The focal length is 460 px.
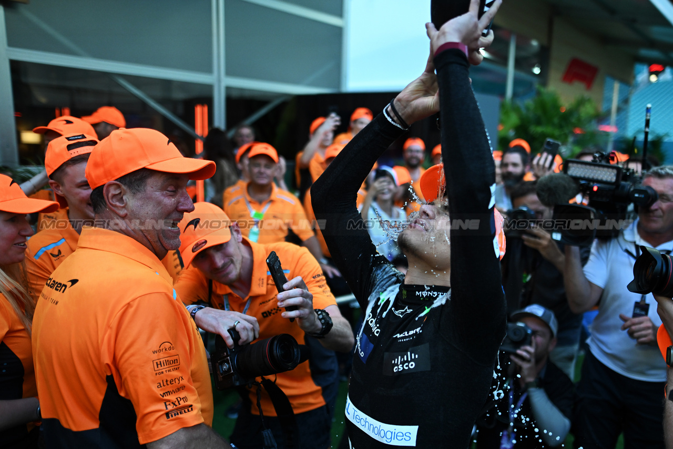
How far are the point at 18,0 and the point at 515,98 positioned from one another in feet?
42.1

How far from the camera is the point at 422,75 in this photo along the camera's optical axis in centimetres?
157

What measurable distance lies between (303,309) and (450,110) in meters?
1.08

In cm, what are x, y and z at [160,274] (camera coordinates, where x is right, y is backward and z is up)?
(-60, -156, -17)

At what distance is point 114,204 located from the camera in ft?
5.05

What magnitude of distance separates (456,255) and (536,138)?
11.6 meters

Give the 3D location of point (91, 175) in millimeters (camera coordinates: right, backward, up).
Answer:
(-816, -1535, 164)

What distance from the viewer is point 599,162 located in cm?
329

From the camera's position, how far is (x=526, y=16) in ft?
45.7

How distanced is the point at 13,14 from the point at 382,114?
5804 millimetres

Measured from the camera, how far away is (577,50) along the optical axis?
16.9 metres

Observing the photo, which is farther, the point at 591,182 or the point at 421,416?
the point at 591,182

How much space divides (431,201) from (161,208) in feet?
3.31

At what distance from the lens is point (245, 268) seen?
103 inches

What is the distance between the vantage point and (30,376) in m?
1.97

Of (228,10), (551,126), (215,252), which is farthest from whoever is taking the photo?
(551,126)

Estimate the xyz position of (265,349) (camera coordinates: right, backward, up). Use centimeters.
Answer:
(-29, -189, -52)

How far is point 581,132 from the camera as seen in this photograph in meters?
11.8

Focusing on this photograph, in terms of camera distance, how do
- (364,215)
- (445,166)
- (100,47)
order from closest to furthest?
(445,166) → (364,215) → (100,47)

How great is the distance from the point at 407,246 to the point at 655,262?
3.47 feet

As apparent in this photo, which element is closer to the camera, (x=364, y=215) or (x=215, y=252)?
(x=215, y=252)

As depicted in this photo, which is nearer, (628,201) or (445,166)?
(445,166)

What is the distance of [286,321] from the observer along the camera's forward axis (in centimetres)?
253
